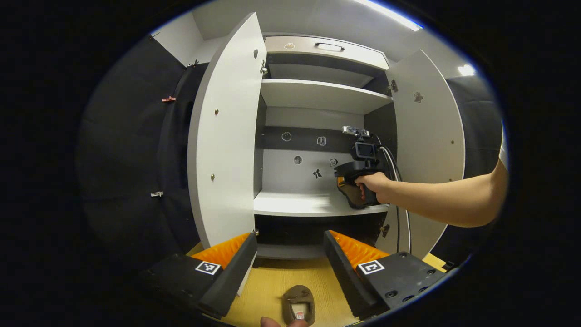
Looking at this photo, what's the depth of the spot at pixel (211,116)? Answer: 16.0 centimetres
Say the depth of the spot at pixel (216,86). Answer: 15.1 centimetres
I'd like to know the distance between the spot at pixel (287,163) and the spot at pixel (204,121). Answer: 55.4 centimetres
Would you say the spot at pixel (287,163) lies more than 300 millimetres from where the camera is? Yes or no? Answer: yes
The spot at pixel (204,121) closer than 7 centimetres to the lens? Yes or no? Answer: no
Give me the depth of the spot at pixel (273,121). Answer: 67.0 centimetres
